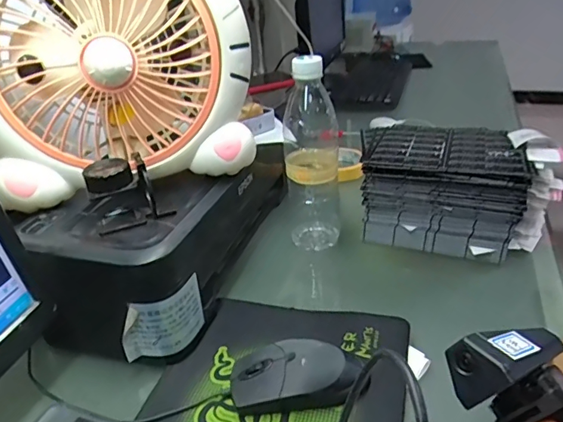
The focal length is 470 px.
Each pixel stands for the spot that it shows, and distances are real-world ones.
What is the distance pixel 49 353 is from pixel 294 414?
10.35 inches

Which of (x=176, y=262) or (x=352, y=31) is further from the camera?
(x=352, y=31)

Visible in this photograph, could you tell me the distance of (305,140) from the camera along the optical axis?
56.5 cm

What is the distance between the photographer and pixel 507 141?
22.68 inches

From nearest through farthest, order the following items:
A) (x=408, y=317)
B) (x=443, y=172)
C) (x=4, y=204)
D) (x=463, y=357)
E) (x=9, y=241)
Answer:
(x=463, y=357), (x=9, y=241), (x=4, y=204), (x=443, y=172), (x=408, y=317)

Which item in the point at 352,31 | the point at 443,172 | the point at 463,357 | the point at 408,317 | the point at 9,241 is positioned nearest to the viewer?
the point at 463,357

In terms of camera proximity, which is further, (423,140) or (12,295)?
(423,140)

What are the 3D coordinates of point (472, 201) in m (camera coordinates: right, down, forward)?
(0.213, -0.011, 0.524)

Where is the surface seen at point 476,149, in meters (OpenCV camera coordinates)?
(0.232, -0.073, 0.558)

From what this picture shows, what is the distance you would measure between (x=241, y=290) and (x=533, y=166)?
1.357ft

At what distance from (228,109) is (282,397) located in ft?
0.88

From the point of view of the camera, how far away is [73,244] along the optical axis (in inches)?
15.73

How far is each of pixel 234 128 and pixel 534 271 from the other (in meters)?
0.36

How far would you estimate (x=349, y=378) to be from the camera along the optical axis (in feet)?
1.26

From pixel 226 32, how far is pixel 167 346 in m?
0.29

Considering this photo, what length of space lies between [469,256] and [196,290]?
0.32 meters

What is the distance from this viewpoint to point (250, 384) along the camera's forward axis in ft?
1.24

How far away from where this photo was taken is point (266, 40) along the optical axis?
173.9 cm

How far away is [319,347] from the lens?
0.39 m

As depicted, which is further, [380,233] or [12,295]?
[380,233]

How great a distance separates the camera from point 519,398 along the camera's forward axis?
0.23 meters

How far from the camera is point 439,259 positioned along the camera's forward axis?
0.57 meters

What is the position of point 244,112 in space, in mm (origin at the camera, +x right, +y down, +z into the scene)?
(-45, -122, 580)
